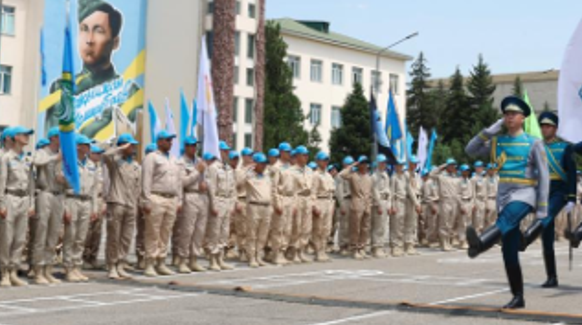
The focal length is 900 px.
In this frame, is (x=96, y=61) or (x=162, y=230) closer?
(x=162, y=230)

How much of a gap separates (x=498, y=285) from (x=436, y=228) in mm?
10067

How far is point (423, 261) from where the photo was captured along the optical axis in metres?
18.0

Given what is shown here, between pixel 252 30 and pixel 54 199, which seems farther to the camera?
pixel 252 30

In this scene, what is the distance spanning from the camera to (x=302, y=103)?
210 feet

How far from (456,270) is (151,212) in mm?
5415

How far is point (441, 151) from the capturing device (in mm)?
67717

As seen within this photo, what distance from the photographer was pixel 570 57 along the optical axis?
39.3ft

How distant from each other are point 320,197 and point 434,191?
481 cm

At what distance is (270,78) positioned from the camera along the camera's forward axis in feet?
194

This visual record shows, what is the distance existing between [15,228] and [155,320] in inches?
170

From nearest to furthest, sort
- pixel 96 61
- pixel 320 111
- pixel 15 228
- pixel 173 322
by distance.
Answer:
pixel 173 322 < pixel 15 228 < pixel 96 61 < pixel 320 111

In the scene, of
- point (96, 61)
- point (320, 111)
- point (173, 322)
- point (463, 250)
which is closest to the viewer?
point (173, 322)

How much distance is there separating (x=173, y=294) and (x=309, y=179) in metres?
6.99

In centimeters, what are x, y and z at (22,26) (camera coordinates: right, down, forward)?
(-1339, -678, 4434)

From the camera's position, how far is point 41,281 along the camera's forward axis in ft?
42.3

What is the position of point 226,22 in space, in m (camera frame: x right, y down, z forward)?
(-3.60, -7.81, 50.17)

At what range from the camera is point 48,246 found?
1306cm

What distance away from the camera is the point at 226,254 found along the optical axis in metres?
18.9

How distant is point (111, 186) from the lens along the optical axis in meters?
14.2

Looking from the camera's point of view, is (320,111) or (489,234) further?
(320,111)

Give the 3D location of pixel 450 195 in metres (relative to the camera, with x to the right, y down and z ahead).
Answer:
(3.90, 0.80, 22.35)

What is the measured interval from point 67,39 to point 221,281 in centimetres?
458
